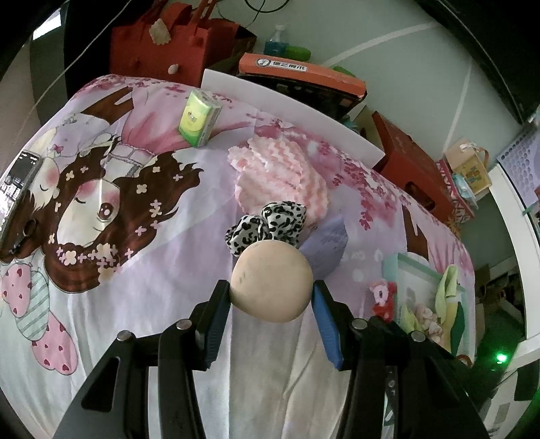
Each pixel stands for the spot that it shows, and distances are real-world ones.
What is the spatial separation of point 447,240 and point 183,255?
584mm

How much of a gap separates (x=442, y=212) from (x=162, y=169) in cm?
72.7

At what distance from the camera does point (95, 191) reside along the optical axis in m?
0.162

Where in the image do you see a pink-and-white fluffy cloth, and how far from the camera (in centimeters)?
(280, 176), 23.1 centimeters

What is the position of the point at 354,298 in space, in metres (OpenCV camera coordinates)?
(0.100, 0.078, 0.222)

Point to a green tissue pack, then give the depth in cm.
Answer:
[199, 118], 20.9 cm

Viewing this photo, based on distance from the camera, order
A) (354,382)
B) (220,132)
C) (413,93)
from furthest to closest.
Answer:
(413,93) > (220,132) > (354,382)

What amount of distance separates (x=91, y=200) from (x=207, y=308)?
0.613 ft

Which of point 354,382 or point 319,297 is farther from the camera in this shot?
point 319,297

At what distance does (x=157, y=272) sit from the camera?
0.523 feet

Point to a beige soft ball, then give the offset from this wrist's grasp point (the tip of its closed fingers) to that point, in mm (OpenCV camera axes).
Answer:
[272,282], offset (2, -9, -26)

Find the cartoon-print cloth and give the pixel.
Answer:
(135, 304)

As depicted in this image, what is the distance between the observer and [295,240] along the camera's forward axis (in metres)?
0.180

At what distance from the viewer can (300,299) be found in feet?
0.352

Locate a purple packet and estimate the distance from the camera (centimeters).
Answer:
[325,245], 18.1 centimeters

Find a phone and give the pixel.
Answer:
(16,182)

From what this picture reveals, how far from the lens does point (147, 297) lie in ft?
0.484

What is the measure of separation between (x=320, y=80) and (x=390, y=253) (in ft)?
1.033

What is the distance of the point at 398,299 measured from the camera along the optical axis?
244 mm

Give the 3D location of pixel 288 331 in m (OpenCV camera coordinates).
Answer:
(0.018, 0.093, 0.178)

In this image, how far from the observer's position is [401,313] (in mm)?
208

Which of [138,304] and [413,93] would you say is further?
[413,93]

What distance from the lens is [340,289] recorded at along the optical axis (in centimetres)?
22.1
